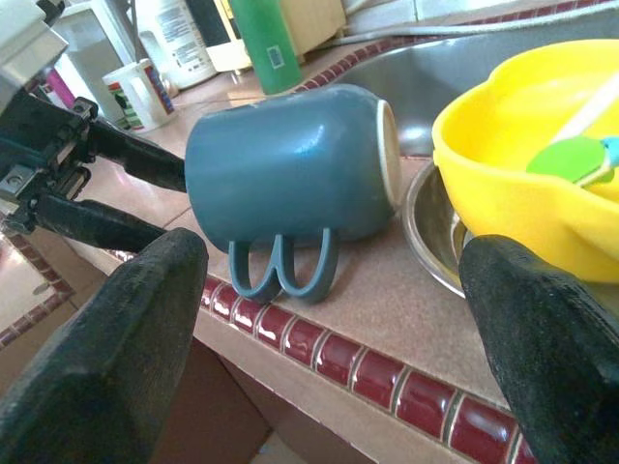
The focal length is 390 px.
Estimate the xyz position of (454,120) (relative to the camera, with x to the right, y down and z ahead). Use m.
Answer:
(0.061, -0.045, 0.164)

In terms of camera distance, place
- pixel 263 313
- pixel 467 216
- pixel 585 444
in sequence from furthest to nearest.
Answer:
pixel 263 313, pixel 467 216, pixel 585 444

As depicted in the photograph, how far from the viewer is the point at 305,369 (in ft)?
0.542

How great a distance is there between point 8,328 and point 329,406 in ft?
1.641

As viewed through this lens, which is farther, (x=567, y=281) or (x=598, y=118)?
(x=598, y=118)

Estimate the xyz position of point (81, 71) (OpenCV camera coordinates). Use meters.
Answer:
(-0.424, -0.289, 0.715)

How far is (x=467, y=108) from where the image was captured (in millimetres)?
171

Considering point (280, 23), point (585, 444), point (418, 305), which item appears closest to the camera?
point (585, 444)

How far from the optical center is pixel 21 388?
53mm

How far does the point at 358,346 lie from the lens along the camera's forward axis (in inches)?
6.08

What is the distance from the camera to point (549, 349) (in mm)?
65

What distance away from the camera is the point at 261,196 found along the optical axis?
0.183 meters

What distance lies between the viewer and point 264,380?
0.226 meters

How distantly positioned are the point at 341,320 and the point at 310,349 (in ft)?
0.059

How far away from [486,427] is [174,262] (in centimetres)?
10.4

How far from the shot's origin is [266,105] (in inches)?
7.83

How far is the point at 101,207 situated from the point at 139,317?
0.549ft

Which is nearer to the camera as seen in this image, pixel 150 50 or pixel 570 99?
pixel 570 99

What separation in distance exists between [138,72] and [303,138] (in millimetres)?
512

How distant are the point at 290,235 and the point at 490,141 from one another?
0.105m

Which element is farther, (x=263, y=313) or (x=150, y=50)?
(x=150, y=50)

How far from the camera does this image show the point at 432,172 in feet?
0.631

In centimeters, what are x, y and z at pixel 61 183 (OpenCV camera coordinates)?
(-14.0, -2.5, 21.8)
